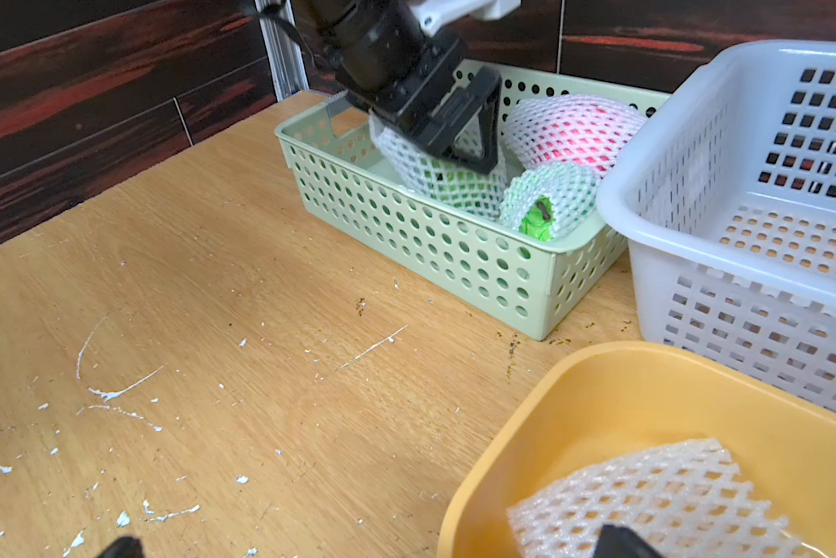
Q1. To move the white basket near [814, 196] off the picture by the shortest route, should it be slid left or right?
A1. Right

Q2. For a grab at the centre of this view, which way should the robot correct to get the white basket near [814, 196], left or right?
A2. Right

